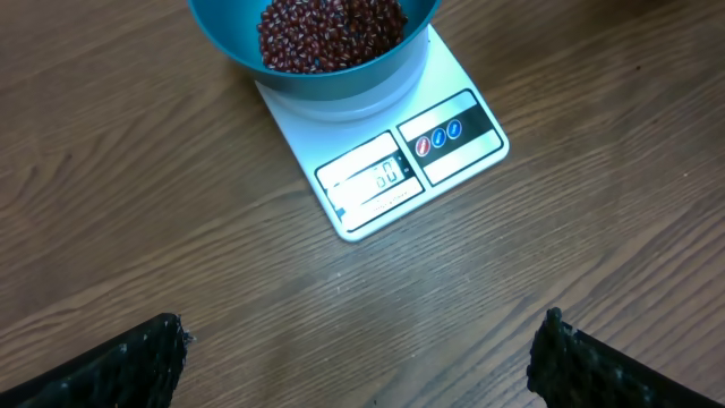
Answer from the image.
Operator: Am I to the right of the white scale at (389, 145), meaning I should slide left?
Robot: no
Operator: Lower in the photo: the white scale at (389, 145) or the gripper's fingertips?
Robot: the gripper's fingertips
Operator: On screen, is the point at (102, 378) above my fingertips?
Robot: no
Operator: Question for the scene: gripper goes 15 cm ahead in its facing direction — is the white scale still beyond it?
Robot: yes
